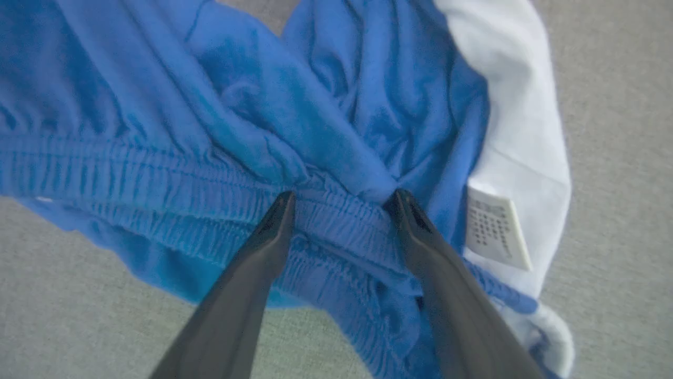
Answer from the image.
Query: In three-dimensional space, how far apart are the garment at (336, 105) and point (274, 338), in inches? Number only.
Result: 4
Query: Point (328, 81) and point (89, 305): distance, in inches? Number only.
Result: 6
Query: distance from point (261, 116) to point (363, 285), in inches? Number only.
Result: 3
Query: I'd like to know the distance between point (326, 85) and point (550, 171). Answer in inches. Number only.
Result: 4
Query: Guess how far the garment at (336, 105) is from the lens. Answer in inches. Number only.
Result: 4
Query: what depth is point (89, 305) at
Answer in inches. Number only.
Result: 5
